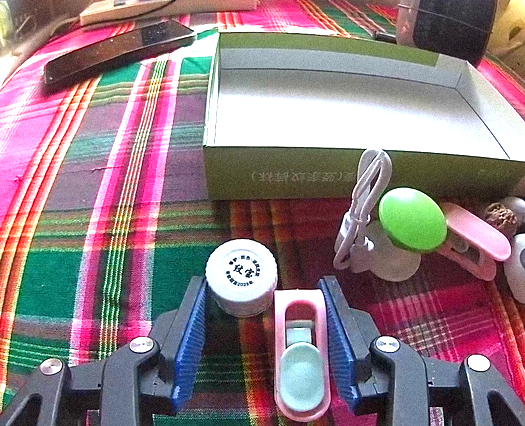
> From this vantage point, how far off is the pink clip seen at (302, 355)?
4 inches
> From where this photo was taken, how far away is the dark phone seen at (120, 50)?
10 inches
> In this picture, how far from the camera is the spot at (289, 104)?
8 inches
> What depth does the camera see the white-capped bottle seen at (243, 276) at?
4 inches
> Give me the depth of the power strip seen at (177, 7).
14 inches
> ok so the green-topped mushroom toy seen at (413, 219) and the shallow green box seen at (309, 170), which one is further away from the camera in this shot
The shallow green box
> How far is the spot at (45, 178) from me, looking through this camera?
7 inches
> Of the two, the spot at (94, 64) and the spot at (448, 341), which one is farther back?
The spot at (94, 64)
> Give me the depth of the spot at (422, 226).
5 inches
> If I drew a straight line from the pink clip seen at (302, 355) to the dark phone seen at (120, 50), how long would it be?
12 inches
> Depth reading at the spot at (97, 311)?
5 inches
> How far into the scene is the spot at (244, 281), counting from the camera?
4 inches
